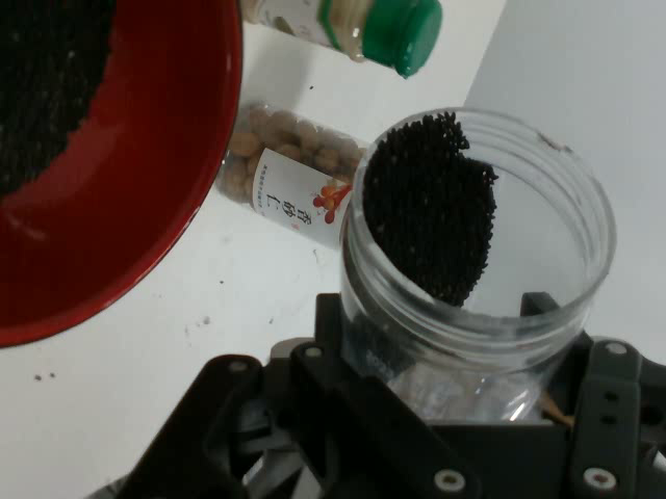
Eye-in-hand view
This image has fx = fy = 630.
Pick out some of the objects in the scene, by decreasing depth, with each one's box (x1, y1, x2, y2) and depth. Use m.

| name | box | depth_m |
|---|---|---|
| red bowl | [0, 0, 241, 346] | 0.260 |
| black seeds | [0, 0, 114, 198] | 0.228 |

